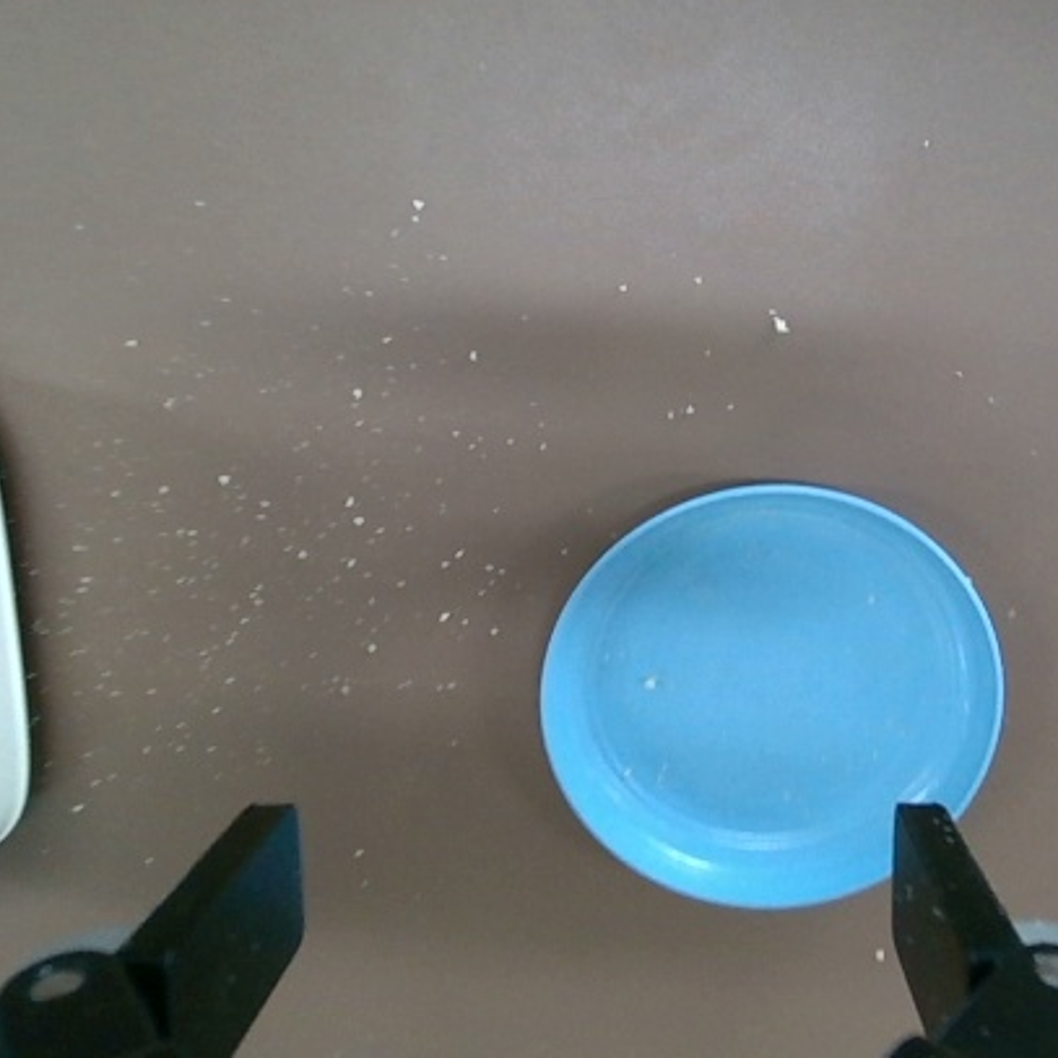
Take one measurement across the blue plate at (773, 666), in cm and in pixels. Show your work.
Real size: about 19.7 cm
Edges: (602, 839), (938, 548)
Apparent size = sqrt((938 - 602)^2 + (839 - 548)^2) = 444 px
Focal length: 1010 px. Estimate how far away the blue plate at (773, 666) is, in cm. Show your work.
Distance = focal length * real size / apparent size = 1010 * 19.7 / 444 = 44.8 cm
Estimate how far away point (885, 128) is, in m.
0.403
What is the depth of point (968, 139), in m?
0.404
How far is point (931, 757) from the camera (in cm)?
44.8
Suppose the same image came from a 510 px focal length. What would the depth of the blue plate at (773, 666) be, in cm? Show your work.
Distance = focal length * real size / apparent size = 510 * 19.7 / 444 = 22.6 cm
